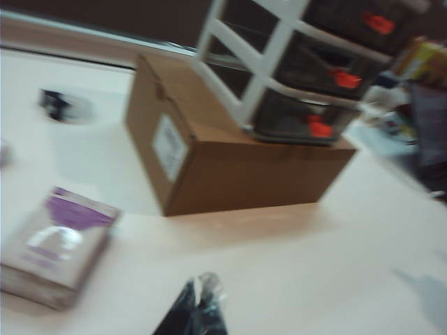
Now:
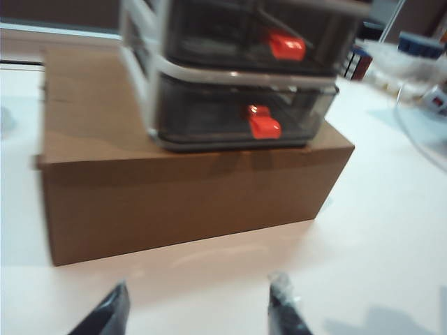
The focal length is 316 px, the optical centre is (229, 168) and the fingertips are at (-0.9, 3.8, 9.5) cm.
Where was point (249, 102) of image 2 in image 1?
[309, 112]
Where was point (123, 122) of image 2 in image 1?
[221, 118]
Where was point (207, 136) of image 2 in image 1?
[282, 133]
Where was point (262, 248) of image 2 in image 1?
[289, 218]
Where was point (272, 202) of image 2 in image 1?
[300, 184]
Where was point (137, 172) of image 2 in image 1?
[240, 153]
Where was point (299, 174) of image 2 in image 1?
[322, 165]
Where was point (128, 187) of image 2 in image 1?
[231, 163]
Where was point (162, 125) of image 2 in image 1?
[257, 122]
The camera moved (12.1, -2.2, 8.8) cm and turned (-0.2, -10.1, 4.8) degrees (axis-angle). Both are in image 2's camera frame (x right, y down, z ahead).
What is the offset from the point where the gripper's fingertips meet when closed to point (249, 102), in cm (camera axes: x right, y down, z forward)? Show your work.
Same point in image 1: (309, 112)
Lens distortion: small
Without the rotation = (309, 112) rotated by (0.2, 10.1, -4.8) degrees = (366, 98)
Shift in x = 366 - 249 = 117 px
Pixels from centre = 366 - 229 = 137 px
Depth = (focal length * move right - pixels from centre * move ahead) / shift = (316 * 12.1 - 137 * 8.8) / 117 = (3823.6 - 1205.6) / 117 = 2618 / 117 = 22.4 cm
Right of the camera = (x - centre x) * depth / focal length = (249 - 229) * 22.4 / 316 = 1.4 cm
Down from the camera = (y - centre y) * depth / focal length = (102 - 168) * 22.4 / 316 = -4.7 cm
From the fingertips = (right, down, depth) - fingertips = (1.4, -4.7, 22.4) - (-0.9, 3.8, 9.5) = (2.3, -8.5, 12.9) cm
Would closing now pinch that exact spot? no
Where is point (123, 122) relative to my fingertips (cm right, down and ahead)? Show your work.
Same point in image 1: (221, 118)
Lens distortion: small
Without the rotation = (221, 118) rotated by (0.2, 10.1, -4.8) degrees = (273, 115)
Shift in x = 273 - 123 = 150 px
Pixels from centre = 273 - 229 = 44 px
Depth = (focal length * move right - pixels from centre * move ahead) / shift = (316 * 12.1 - 44 * 8.8) / 150 = (3823.6 - 387.2) / 150 = 3436.4 / 150 = 22.9 cm
Right of the camera = (x - centre x) * depth / focal length = (123 - 229) * 22.9 / 316 = -7.7 cm
Down from the camera = (y - centre y) * depth / focal length = (122 - 168) * 22.9 / 316 = -3.3 cm
From the fingertips = (right, down, depth) - fingertips = (-7.7, -3.3, 22.9) - (-0.9, 3.8, 9.5) = (-6.8, -7.1, 13.4) cm
Would closing now pinch that exact spot? no
